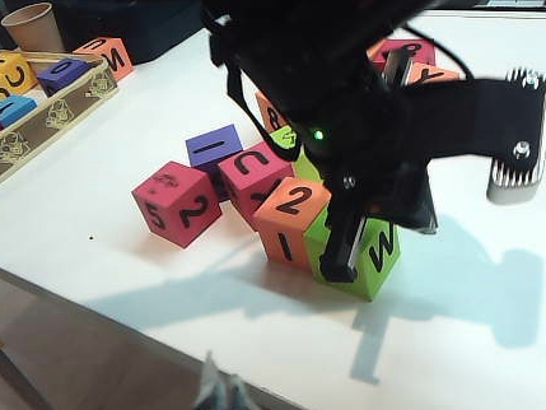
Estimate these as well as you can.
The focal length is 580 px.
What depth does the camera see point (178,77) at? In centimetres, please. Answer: 78.9
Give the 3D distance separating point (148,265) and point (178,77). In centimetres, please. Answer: 35.9
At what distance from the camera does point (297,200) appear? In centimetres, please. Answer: 45.1
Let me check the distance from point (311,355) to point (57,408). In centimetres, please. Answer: 108.0
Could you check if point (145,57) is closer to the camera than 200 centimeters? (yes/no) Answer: yes
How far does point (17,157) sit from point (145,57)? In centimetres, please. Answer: 24.8
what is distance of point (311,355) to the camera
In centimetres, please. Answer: 40.4
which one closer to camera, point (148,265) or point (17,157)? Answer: point (148,265)
